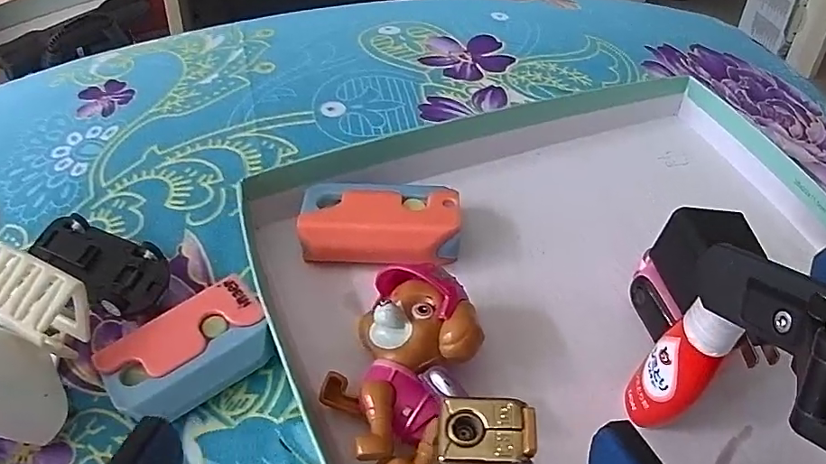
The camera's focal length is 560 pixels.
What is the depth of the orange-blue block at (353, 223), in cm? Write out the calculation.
Actual span ~ 7.0 cm
Endpoints: (295, 223), (461, 225)
Apparent span = sqrt((461 - 295)**2 + (225 - 223)**2) = 166 px
Distance from the camera = focal length * actual span / apparent span = 560 * 7.0 / 166 = 23.6 cm
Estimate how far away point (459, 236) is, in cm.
23.2
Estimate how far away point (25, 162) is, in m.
0.291
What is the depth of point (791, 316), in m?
0.104
